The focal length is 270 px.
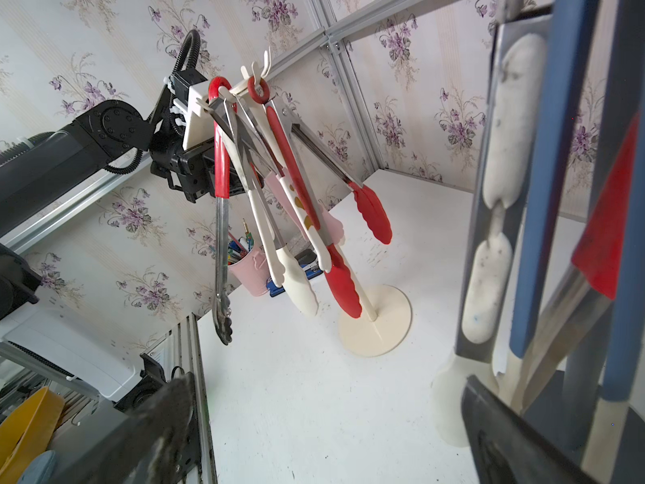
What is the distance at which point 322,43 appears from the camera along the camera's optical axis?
703 mm

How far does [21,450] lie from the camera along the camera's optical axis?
2.033 feet

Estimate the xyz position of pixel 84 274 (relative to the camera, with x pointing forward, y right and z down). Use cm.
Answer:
(65.4, -57.9, 7.4)

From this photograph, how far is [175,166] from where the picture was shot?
36.3cm

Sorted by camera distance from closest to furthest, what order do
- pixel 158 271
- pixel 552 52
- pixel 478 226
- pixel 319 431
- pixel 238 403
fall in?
pixel 552 52
pixel 478 226
pixel 319 431
pixel 238 403
pixel 158 271

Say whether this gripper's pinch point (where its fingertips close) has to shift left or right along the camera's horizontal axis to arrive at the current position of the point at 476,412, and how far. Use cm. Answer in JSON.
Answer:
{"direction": "right", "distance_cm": 4.7}

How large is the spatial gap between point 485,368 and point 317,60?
793mm

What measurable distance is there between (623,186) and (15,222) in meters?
0.524

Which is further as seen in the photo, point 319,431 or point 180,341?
point 180,341

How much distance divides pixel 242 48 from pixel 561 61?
73.8 centimetres

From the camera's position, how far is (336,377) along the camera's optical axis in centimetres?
46.1

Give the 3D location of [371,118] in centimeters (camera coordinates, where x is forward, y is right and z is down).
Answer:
(82.1, 14.7, -34.7)

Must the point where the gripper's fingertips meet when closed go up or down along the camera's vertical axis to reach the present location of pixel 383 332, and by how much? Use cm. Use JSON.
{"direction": "down", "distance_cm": 9.7}

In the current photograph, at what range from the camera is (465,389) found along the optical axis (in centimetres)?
9.2

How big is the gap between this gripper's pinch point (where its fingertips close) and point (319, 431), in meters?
0.386

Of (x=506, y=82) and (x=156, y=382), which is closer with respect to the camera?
(x=506, y=82)

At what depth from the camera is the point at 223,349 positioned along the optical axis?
2.081 ft

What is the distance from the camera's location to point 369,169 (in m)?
0.925

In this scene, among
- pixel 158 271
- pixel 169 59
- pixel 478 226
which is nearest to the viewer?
pixel 478 226

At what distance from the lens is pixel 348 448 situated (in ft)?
1.246

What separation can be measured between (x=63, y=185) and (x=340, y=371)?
0.466 meters

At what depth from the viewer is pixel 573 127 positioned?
79 millimetres

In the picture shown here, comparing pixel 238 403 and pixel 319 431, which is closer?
pixel 319 431

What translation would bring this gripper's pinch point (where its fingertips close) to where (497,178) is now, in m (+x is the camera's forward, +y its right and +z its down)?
(0.007, 0.066, -0.072)

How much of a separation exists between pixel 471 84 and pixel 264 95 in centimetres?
46.4

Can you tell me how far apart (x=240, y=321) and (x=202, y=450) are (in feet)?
0.828

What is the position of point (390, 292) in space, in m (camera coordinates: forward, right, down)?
(0.527, 0.132, 0.091)
